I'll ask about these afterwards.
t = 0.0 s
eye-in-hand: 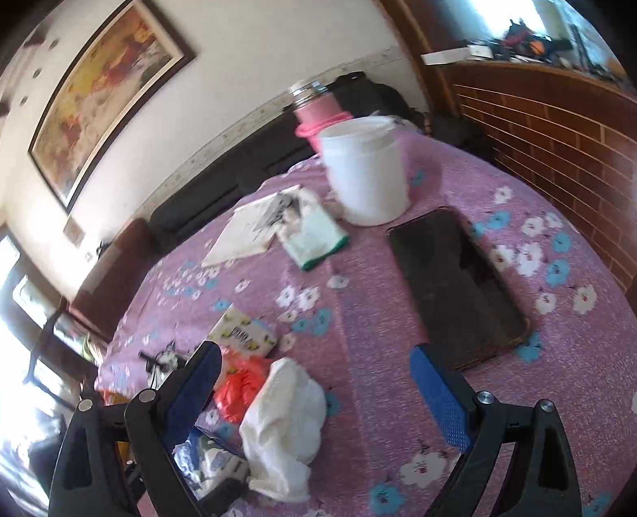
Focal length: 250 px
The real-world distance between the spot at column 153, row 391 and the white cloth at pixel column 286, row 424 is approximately 8.9 cm.
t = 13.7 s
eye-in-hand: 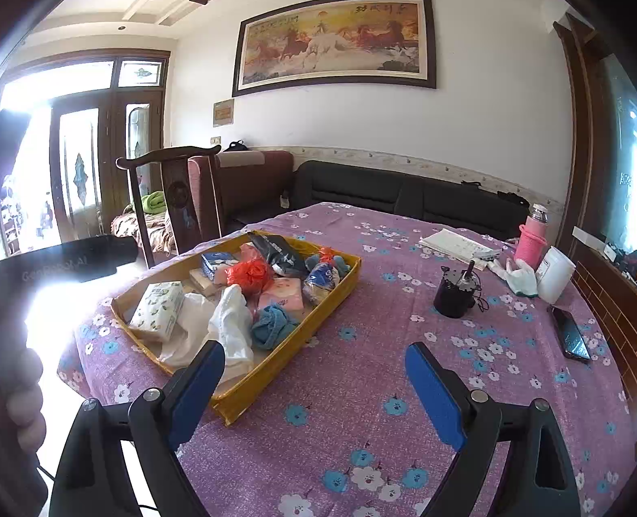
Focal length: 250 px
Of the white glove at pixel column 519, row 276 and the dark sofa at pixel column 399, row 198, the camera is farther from the dark sofa.
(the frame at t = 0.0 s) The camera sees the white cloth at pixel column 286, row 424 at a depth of 12.2 cm.
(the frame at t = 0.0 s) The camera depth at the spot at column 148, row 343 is 34.8 cm.
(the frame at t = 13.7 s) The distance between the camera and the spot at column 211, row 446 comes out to 13.9 cm.
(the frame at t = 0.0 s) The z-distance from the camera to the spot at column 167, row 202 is 149.3 cm.
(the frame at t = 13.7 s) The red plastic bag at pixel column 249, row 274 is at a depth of 31.2 cm.
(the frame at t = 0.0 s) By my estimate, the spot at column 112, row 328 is 105.5 cm from the camera.
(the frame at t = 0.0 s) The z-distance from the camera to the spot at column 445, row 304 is 16.3 cm.
